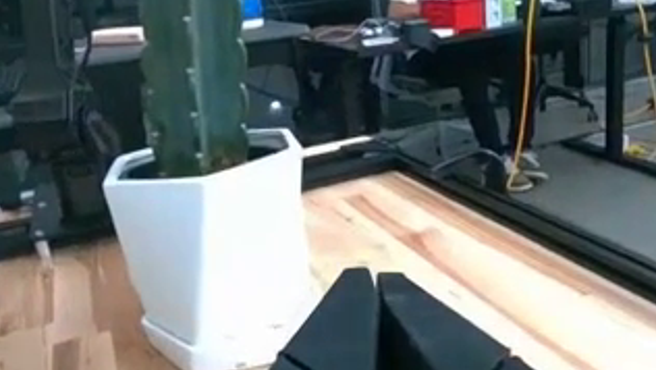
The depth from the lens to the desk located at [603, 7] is 284cm.
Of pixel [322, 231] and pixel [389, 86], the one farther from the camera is pixel [389, 86].
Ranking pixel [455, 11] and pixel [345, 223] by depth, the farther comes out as pixel [455, 11].
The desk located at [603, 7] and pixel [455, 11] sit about 79cm from each other.
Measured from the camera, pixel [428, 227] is 65cm away.
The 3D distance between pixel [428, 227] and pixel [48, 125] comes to 37cm.
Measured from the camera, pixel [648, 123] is 375cm away.
